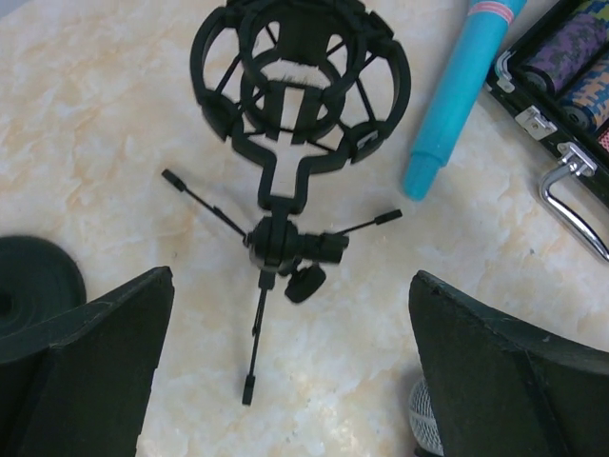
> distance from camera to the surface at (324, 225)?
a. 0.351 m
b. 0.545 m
a
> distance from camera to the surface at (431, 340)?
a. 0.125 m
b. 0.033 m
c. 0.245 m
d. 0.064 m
a
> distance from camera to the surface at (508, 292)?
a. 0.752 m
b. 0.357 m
b
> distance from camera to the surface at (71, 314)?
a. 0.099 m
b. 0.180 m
a
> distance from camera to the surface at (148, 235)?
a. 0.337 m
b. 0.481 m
a
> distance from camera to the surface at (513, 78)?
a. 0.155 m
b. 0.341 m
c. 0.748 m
b
